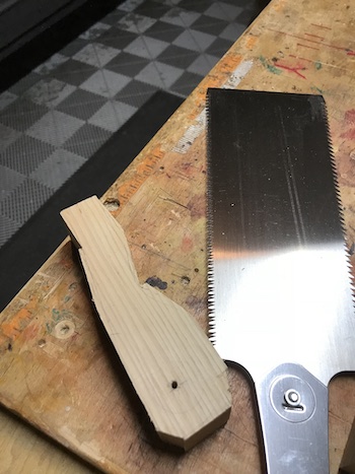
<question>What gripper opening do I need for the wooden handle blank seen at (150, 333), in cm? Round it. Don't use digits.</question>
<answer>Six centimetres</answer>
<question>Give me the longest visible dimension of the wooden handle blank seen at (150, 333). (in cm) Round it. Don't use digits.</question>
<answer>Twenty centimetres</answer>
<question>depth of the wooden handle blank seen at (150, 333)
(in cm) Round it. Don't use digits.</question>
<answer>Fifty-five centimetres</answer>
